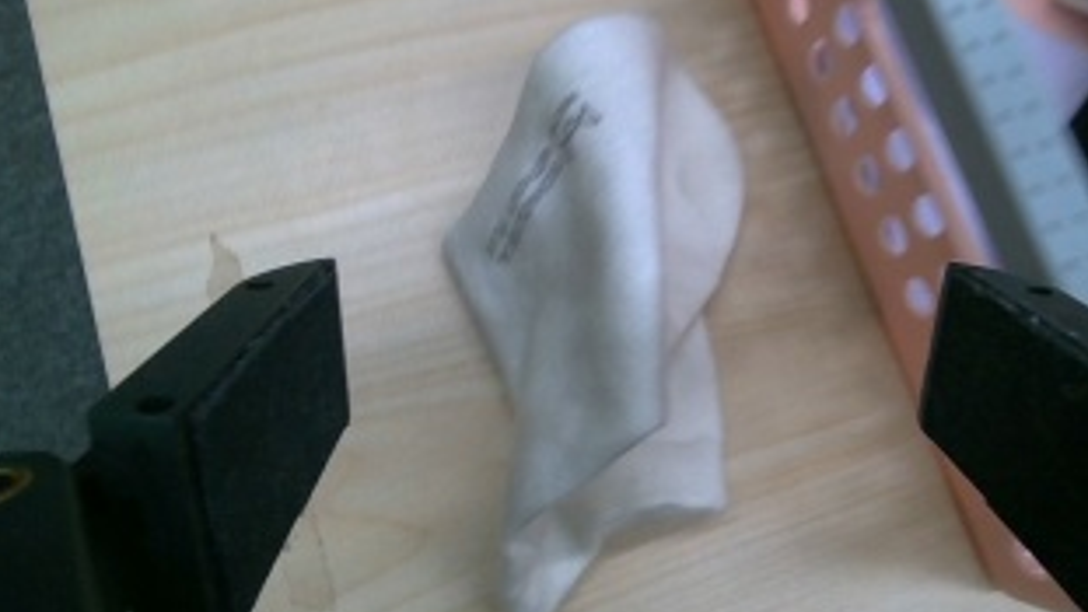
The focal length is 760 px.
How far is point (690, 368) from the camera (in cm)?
18.7
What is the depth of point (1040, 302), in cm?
8.6
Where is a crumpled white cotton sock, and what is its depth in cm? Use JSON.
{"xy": [613, 319], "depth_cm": 13.3}
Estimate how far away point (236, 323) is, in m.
0.084
